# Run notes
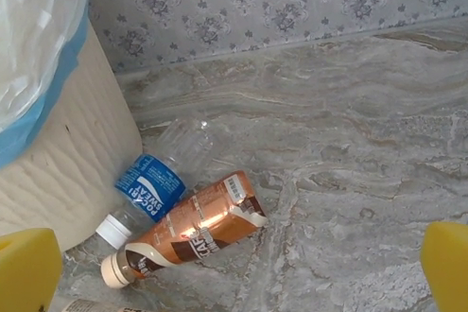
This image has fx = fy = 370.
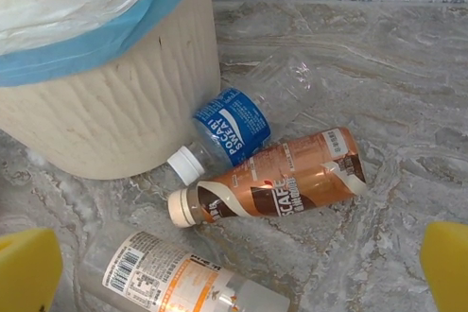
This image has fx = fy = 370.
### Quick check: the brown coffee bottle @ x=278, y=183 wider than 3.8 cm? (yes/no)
Yes

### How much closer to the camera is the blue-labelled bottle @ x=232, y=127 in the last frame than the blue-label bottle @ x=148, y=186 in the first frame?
4.8 cm

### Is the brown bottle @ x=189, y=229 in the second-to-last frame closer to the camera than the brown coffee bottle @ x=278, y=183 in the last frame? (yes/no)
No

